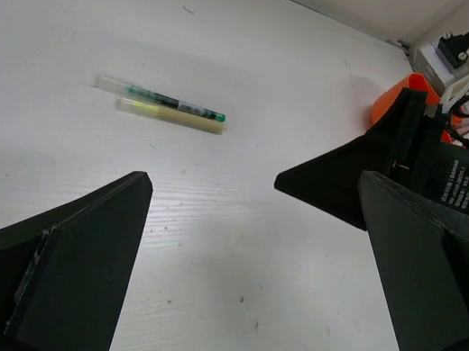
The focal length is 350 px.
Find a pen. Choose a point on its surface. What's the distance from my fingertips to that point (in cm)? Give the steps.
Where the fingertips would meet: pixel (253, 178), depth ~ 14.9 cm
Pen: pixel (105, 83), depth ~ 35.7 cm
Ahead = object depth - fingertip depth = 35.7 - 14.9 = 20.8 cm
Right of the fingertips ~ -15.9 cm
Down from the fingertips ~ -7.4 cm
Total distance = sqrt(ahead**2 + right**2 + down**2) = sqrt(20.8**2 + (-15.9)**2 + (-7.4)**2) = 27.2 cm
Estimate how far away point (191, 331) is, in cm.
29.4
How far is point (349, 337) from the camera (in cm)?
38.3
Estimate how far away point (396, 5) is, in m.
0.767
